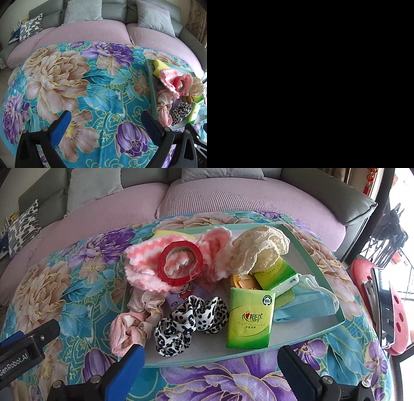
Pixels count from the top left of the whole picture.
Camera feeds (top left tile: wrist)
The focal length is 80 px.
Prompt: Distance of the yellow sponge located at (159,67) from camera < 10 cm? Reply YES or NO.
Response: NO.

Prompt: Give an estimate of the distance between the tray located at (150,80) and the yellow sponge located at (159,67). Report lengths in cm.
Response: Roughly 4.8 cm.

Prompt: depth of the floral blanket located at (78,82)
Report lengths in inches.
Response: 9.2 in or so.

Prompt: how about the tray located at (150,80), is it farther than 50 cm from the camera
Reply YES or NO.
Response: NO.

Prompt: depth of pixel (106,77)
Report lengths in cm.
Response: It's 24.5 cm away.

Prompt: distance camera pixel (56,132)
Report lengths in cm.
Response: Close to 6.6 cm.

